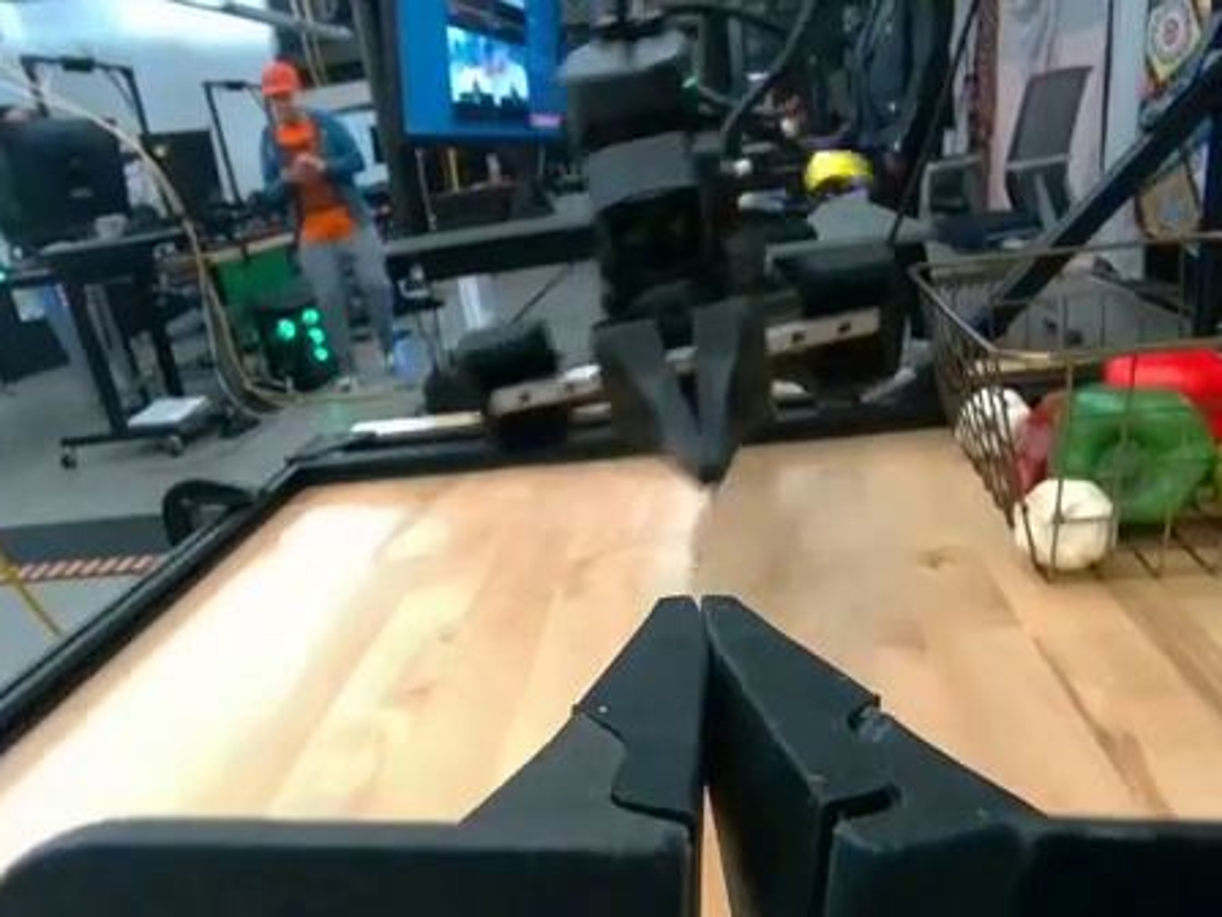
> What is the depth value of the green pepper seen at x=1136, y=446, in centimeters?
45.5 centimeters
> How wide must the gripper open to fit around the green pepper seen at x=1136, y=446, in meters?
0.077 meters
